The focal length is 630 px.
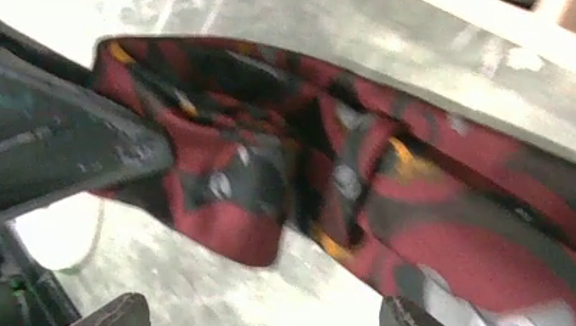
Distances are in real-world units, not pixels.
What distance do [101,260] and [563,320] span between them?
281 mm

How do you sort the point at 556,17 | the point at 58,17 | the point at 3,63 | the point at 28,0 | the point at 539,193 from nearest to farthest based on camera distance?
the point at 556,17
the point at 539,193
the point at 3,63
the point at 58,17
the point at 28,0

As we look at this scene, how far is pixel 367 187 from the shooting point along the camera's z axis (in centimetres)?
20.1

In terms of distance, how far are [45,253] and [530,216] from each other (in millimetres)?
330

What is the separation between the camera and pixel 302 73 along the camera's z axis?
227 mm

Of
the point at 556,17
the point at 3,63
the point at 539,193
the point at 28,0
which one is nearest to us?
the point at 556,17

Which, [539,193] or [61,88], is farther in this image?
[61,88]

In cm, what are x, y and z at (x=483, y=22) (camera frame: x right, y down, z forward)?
(4.1, -2.9, 13.3)

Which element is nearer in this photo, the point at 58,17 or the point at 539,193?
the point at 539,193

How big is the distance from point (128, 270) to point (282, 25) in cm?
17.3

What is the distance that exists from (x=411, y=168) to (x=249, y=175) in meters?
0.052

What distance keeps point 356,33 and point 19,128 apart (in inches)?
4.61

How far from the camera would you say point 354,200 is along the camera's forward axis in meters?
0.203

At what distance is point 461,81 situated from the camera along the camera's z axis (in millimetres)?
193

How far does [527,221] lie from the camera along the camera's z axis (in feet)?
0.580

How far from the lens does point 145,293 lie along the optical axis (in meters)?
0.335

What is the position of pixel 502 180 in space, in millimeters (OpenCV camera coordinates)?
(61, 5, 179)

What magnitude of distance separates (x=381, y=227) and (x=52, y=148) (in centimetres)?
11.1

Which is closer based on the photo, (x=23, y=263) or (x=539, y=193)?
(x=539, y=193)

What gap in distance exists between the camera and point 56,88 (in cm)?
20.0

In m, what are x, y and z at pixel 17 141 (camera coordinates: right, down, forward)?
(-0.088, -0.007, 0.203)

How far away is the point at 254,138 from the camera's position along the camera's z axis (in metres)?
0.202

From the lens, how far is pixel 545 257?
0.550 feet
